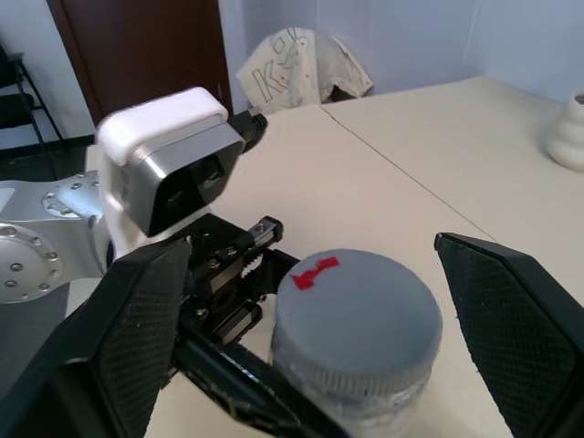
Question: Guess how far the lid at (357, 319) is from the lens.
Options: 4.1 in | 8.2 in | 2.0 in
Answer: 4.1 in

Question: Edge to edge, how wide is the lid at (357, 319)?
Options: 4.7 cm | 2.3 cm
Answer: 4.7 cm

